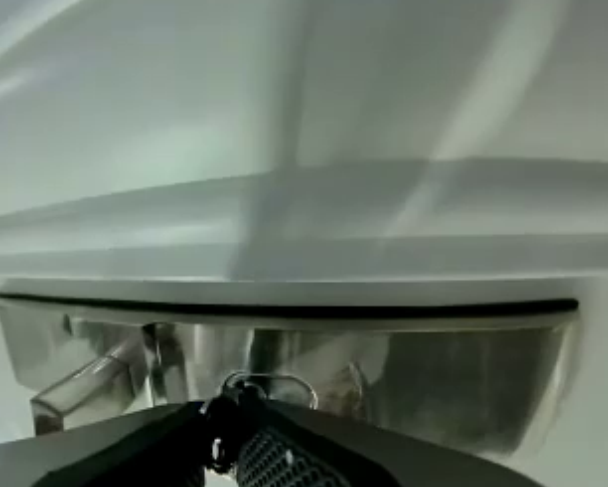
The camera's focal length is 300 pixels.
From where this photo was taken, how far away is the lock plate at (x=446, y=376)?
Answer:
About 0.116 meters.
Compute the depth of pixel (x=116, y=313) in camera coordinates.
Answer:
It's roughly 0.125 meters from the lens.
Pixel (x=376, y=243) is how far from the camera?
Answer:
Roughly 0.095 meters.
What is the distance between the camera and pixel (x=485, y=332)?
Answer:
It's 0.112 meters away.
Tell me how far into the scene pixel (x=386, y=142) sits, measured from the camera.
Answer:
It's about 0.089 meters away.
Compare pixel (x=56, y=267) with pixel (x=150, y=8): which one is closer to the camera?
Answer:
Pixel (x=150, y=8), it seems.
